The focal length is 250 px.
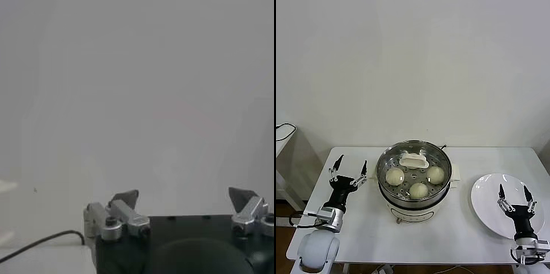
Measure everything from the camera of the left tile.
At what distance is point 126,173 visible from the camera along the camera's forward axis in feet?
1.972

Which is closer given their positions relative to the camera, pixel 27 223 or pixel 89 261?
pixel 89 261

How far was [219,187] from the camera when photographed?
0.595 metres

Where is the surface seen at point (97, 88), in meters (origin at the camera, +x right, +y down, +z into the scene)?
(-0.088, -0.113, 0.597)

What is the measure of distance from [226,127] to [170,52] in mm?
230

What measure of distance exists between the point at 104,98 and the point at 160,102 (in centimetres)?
13.0

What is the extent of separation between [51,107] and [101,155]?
156mm

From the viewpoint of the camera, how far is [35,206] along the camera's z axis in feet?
2.004

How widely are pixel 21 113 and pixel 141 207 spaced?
34.5 centimetres

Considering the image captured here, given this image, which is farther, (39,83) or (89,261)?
(39,83)

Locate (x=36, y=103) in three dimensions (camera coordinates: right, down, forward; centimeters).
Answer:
(-22.1, -7.6, 60.1)

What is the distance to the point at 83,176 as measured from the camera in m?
0.606

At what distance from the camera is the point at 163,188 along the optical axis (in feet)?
1.963

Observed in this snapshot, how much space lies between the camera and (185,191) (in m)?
0.597

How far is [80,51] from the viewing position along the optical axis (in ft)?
1.947

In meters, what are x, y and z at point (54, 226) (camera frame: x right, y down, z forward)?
(-0.188, 0.209, 0.611)

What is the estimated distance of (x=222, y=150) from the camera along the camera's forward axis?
594 millimetres

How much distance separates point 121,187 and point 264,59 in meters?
0.481

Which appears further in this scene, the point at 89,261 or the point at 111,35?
the point at 111,35

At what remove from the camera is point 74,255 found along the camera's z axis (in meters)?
0.536

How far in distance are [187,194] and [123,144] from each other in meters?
0.198
